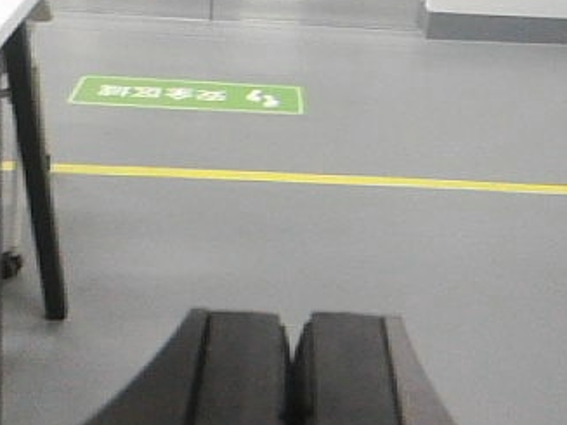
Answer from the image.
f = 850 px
Input: So how far away from us is the spot at pixel 370,143 in this picture, in feet? Digits only.
Output: 8.5
Input: So how far away from us is the spot at pixel 273,71 in this picture, in feet? Digits only.
Output: 10.3
Input: So how far away from us is the spot at pixel 243,103 in this picture, in feet? Digits only.
Output: 9.3
Input: So how far away from us is the spot at pixel 330,143 in this picture, in feet? Digits only.
Output: 8.4
